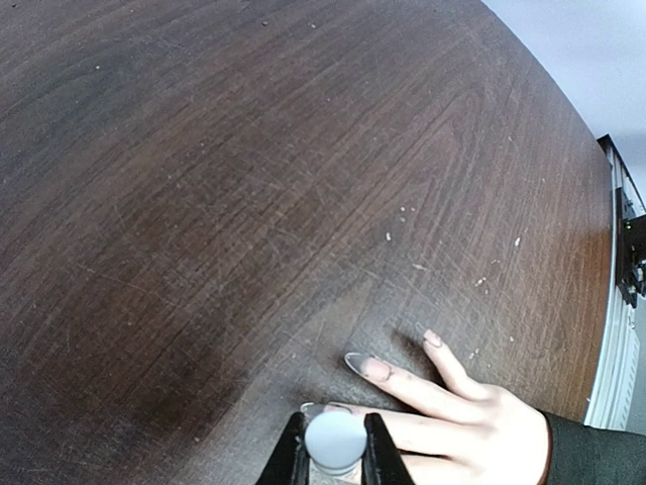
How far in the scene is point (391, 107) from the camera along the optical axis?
0.708ft

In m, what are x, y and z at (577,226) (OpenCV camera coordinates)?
(0.264, -0.028, 0.300)

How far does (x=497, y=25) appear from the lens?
365 millimetres

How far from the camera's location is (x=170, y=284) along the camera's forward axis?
0.133 metres

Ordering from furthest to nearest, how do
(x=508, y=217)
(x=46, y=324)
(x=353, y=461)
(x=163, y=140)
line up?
(x=508, y=217) → (x=163, y=140) → (x=46, y=324) → (x=353, y=461)

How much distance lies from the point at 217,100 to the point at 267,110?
29 millimetres

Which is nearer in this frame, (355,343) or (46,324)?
(46,324)

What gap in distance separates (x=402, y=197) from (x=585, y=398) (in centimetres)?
26.8

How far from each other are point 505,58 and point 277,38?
0.305 meters

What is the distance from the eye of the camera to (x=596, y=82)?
386mm

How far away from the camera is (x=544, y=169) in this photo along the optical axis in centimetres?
29.3

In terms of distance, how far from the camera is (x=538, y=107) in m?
0.334

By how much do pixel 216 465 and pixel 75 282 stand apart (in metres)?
0.098

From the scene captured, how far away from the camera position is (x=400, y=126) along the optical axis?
0.214 metres

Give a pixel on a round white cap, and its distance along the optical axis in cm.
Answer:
[335,434], 7.5 cm

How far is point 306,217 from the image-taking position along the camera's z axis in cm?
16.8

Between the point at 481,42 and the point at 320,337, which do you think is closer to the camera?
the point at 320,337

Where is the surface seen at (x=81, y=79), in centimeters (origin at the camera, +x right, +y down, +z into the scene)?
(-13.5, -9.4, 13.2)
